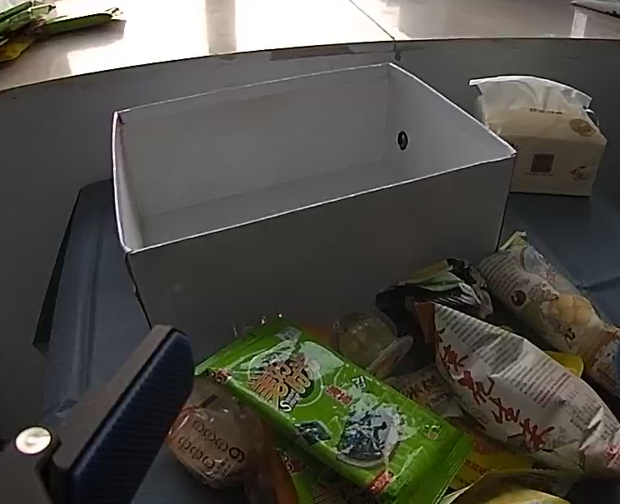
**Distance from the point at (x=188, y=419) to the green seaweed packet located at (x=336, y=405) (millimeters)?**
99mm

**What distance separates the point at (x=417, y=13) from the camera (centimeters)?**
62.8cm

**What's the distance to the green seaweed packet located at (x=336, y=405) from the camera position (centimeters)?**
27.4cm

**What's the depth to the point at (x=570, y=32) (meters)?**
0.598m

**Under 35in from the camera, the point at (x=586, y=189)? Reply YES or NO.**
YES

